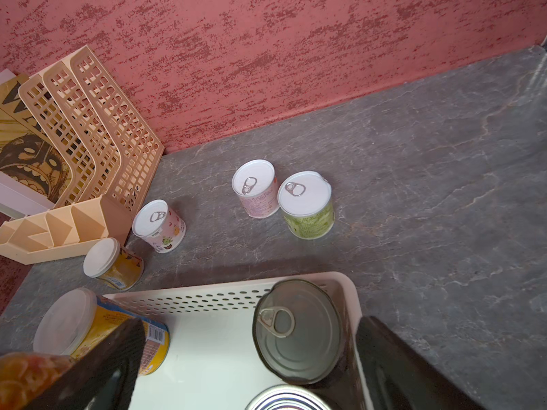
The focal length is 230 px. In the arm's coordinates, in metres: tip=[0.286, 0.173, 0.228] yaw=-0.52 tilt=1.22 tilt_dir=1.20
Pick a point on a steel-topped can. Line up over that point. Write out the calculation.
Steel-topped can: pixel (306, 191)
Spot straight below the gripper: (304, 371)
Offset right in the picture: about 0.027 m
Offset up in the picture: about 0.203 m
Picture right, in the arm's axes = (cos(yaw), sin(yaw)) = (cos(-0.52), sin(-0.52)) = (0.868, -0.497)
Picture up, in the arm's axes = (-sin(yaw), cos(yaw)) = (0.497, 0.868)
Move = offset right * picture right + offset up * picture up = 0.027 * (0.868, -0.497) + 0.203 * (0.497, 0.868) = (0.124, 0.163) m
Target = tip + move = (0.286, 0.173) + (0.124, 0.163) = (0.410, 0.336) m
Distance to move = sqrt(0.124^2 + 0.163^2) = 0.205 m
Lined up already (within 0.02 m)? 0.205 >= 0.02, so no
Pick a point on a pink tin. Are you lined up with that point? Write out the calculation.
Pink tin: pixel (254, 178)
Spot straight below the gripper: (304, 371)
Offset right in the picture: about -0.051 m
Offset up in the picture: about 0.256 m
Picture right, in the arm's axes = (cos(yaw), sin(yaw)) = (cos(-0.52), sin(-0.52)) = (0.868, -0.497)
Picture up, in the arm's axes = (-sin(yaw), cos(yaw)) = (0.497, 0.868)
Move = offset right * picture right + offset up * picture up = -0.051 * (0.868, -0.497) + 0.256 * (0.497, 0.868) = (0.083, 0.248) m
Target = tip + move = (0.286, 0.173) + (0.083, 0.248) = (0.369, 0.421) m
Distance to move = sqrt(0.083^2 + 0.248^2) = 0.262 m
Lined up (within 0.02 m)? 0.262 >= 0.02, so no
